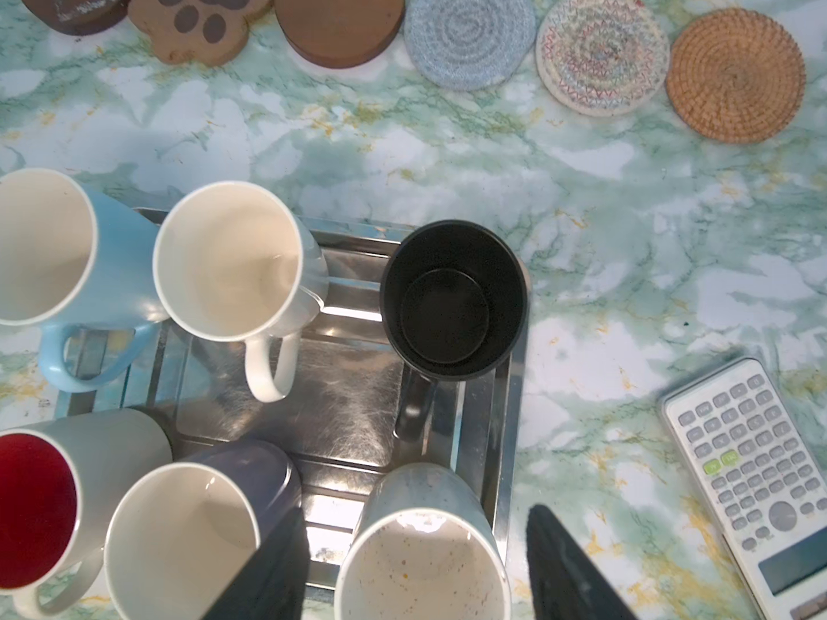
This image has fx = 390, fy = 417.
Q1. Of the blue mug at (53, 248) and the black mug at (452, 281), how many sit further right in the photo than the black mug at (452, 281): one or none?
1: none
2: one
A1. 1

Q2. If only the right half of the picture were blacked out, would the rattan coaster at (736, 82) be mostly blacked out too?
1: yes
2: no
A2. 1

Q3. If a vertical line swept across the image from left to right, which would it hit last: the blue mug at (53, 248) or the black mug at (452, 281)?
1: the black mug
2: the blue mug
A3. 1

